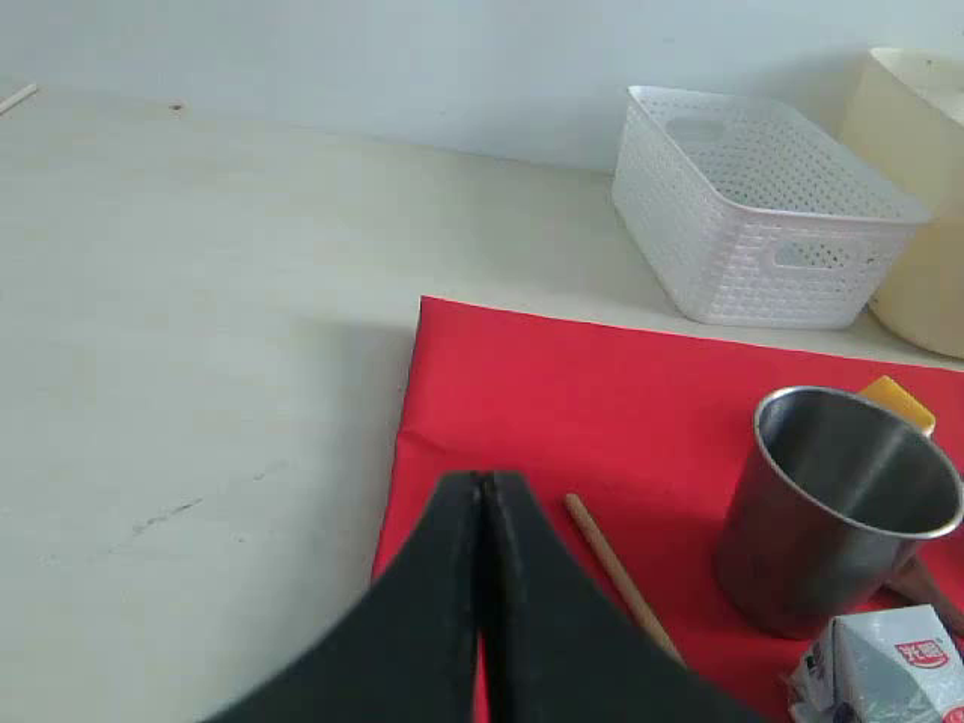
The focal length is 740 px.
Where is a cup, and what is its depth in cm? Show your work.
Position in the image: (845, 488)
Edges: (717, 577), (908, 424)
Size in pixels = √((908 - 717)² + (577 - 424)²) = 245 px
Real size ≈ 10.0 cm
Distance from the camera = focal length · real size / size in pixels = 740 · 10.0 / 245 = 30.2 cm
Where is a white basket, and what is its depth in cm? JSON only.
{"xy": [764, 226], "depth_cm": 44.2}
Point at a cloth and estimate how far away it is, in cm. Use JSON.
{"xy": [630, 420], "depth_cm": 38.9}
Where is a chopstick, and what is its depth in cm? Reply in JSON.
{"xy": [621, 576], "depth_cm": 31.2}
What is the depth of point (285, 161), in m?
0.599
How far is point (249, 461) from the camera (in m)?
0.343
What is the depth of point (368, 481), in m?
0.343
